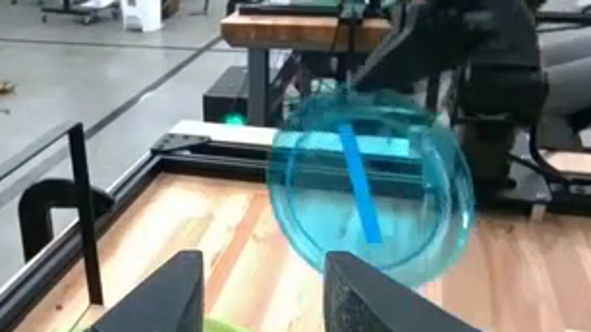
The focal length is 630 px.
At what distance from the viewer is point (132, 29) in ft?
17.742

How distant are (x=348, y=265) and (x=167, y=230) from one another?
0.537 m

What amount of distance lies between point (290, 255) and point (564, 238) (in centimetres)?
26.6

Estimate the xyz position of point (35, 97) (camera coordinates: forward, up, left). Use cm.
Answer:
(370.1, 42.5, 160.7)

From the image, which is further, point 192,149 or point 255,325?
point 192,149

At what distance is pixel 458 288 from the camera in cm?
54.7

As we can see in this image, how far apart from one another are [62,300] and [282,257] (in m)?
0.200

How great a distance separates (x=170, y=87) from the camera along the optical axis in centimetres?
385.4

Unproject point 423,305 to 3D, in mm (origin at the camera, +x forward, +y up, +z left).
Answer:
(85, -18, -17)

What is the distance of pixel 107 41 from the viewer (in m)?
4.911

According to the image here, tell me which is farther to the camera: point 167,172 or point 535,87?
point 167,172

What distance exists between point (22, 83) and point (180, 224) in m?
3.768

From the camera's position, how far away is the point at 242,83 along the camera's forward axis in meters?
2.306

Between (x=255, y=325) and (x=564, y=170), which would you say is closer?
(x=255, y=325)

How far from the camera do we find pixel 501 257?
59.6 centimetres

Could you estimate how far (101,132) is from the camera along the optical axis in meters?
3.132

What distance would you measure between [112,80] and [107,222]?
141.36 inches

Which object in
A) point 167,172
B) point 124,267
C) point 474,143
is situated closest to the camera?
point 124,267

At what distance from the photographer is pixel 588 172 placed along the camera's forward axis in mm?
725

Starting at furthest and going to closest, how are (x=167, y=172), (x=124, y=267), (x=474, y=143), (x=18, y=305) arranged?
(x=167, y=172), (x=474, y=143), (x=124, y=267), (x=18, y=305)

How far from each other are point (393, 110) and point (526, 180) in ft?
0.983

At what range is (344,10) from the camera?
5.416ft

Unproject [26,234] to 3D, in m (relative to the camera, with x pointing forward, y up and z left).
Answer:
(0.618, -0.071, 0.279)
